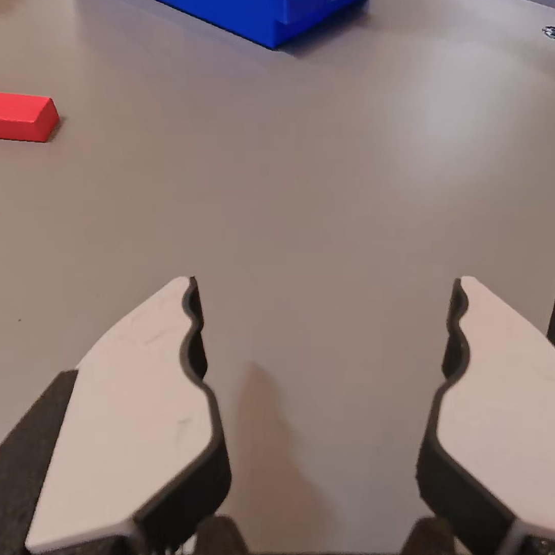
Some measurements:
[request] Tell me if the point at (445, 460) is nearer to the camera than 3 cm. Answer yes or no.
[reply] No
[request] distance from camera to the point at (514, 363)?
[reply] The point at (514, 363) sits about 8.1 cm away.
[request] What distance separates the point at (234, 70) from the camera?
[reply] 36.5 cm.
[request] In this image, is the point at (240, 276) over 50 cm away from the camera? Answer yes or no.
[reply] No
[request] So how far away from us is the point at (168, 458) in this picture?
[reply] 6.9 cm from the camera.
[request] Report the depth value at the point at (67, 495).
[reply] Roughly 6.5 cm from the viewpoint.
